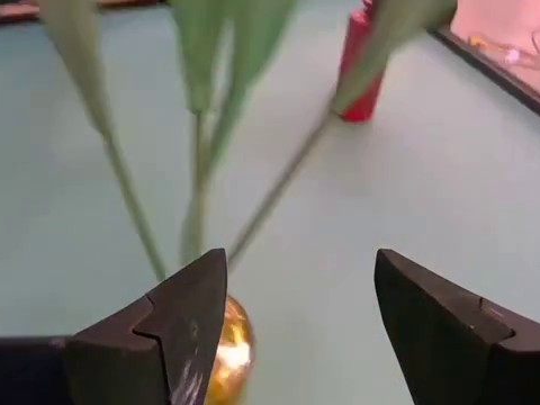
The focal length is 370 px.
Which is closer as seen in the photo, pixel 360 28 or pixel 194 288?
pixel 194 288

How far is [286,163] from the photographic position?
0.401 metres

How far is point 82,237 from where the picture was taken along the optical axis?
1.091ft

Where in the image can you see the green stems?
[196,169]

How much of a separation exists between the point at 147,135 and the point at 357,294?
286mm

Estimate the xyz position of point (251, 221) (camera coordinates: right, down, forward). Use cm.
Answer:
(-1.8, 1.8, 34.6)

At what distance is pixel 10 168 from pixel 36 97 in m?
0.119

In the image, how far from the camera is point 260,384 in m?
0.253

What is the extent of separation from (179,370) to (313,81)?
1.585ft

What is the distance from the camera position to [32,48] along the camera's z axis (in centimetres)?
51.2

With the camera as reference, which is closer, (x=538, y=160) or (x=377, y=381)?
(x=377, y=381)

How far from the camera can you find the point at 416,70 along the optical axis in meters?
0.529

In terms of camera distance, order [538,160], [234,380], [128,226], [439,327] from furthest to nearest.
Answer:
1. [538,160]
2. [128,226]
3. [234,380]
4. [439,327]

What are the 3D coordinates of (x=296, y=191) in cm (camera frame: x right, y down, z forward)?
(2.7, -1.1, 37.4)

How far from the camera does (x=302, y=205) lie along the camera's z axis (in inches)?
14.30

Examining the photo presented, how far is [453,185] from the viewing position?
0.384m

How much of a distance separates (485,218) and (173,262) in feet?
0.983

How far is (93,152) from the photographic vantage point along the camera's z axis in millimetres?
397
